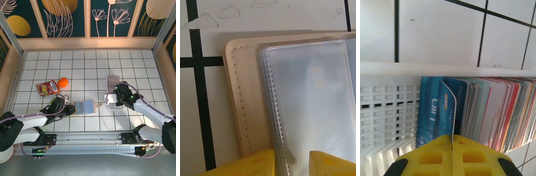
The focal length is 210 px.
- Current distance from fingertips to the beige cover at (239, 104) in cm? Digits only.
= 3.4
